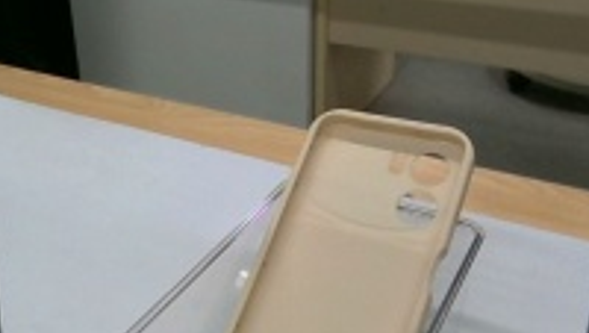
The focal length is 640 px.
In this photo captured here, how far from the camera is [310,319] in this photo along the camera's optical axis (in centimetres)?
28.7

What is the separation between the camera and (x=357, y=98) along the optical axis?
76.10 inches

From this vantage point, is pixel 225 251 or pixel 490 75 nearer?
pixel 225 251

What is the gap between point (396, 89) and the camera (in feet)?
7.061

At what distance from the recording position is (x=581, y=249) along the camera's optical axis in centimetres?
40.1

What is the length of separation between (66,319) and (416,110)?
1756 millimetres

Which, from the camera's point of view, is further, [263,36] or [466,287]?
[263,36]

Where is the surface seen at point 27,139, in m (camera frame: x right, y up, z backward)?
(-0.227, 0.023, -0.524)

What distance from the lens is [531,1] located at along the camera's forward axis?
1.359 metres

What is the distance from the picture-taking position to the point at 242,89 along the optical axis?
1.770m

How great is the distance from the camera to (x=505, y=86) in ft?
7.059

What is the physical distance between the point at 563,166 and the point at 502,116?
0.308 metres

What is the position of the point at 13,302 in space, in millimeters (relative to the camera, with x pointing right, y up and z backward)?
(-162, -78, -351)

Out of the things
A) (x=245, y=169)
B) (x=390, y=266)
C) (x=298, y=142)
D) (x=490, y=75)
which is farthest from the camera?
(x=490, y=75)

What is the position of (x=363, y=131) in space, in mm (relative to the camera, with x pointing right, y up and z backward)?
(34, 18, -328)

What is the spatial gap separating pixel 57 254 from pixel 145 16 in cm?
150.8

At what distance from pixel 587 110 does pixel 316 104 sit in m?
0.870

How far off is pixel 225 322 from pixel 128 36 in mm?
1652

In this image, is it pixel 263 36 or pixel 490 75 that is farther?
pixel 490 75

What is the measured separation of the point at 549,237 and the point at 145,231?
0.837 ft

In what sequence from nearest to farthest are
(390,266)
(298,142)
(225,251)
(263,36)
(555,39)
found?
1. (390,266)
2. (225,251)
3. (298,142)
4. (555,39)
5. (263,36)

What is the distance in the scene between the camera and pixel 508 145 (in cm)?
181.7

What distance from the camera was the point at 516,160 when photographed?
174.3 centimetres
